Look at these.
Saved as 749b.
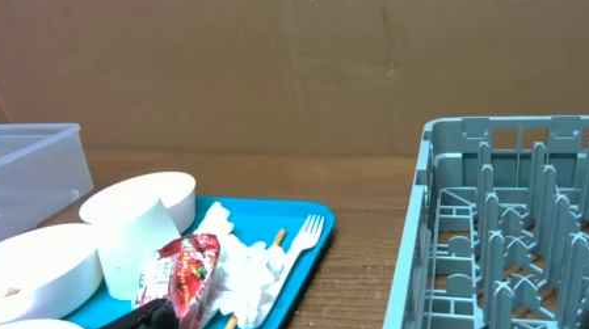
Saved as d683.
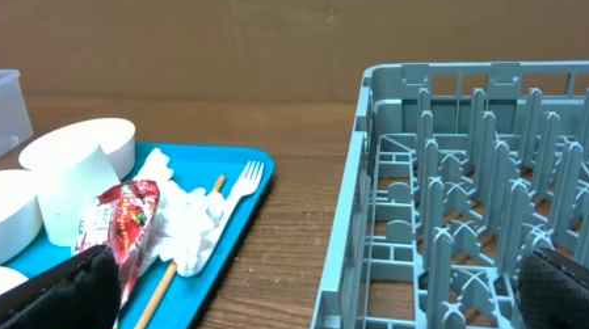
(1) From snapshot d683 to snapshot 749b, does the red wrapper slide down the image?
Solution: Yes
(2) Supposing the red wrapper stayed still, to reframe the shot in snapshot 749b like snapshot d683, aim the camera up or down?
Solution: Down
